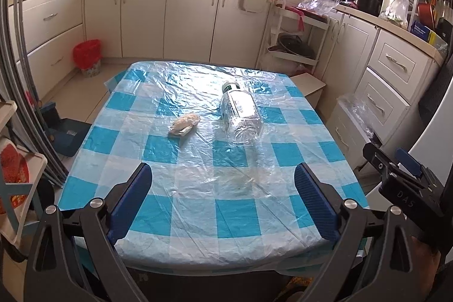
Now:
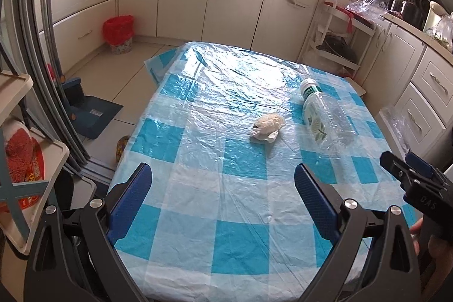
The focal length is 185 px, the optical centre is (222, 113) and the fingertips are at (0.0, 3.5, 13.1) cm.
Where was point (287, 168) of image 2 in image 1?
[196, 155]
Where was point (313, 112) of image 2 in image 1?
[224, 107]
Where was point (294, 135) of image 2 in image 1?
[209, 128]
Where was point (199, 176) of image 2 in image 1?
[125, 162]
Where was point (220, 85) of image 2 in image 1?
[152, 96]
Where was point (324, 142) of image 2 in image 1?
[229, 131]
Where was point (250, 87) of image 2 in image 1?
[178, 94]
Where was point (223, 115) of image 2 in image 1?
[150, 118]
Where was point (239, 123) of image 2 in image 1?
[162, 123]
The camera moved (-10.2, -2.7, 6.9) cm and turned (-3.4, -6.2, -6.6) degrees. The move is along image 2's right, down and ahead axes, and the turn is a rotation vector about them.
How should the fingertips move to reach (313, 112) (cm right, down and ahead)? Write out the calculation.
Same point in image 1: (224, 107)
Lens distortion: too large to triangulate
Depth ≈ 26.9 cm
Right of the camera ≈ 14.5 cm
Down from the camera ≈ -0.3 cm
From the fingertips = (right, down, depth) - fingertips = (14.5, -0.3, 26.9) - (0.0, 3.5, 13.1) = (14.5, -3.8, 13.8) cm
Between the fingers? no
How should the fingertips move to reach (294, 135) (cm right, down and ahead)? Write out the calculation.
Same point in image 1: (209, 128)
Lens distortion: too large to triangulate
Depth ≈ 27.4 cm
Right of the camera ≈ 11.4 cm
Down from the camera ≈ 3.3 cm
From the fingertips = (right, down, depth) - fingertips = (11.4, 3.3, 27.4) - (0.0, 3.5, 13.1) = (11.4, -0.2, 14.3) cm
Between the fingers? no
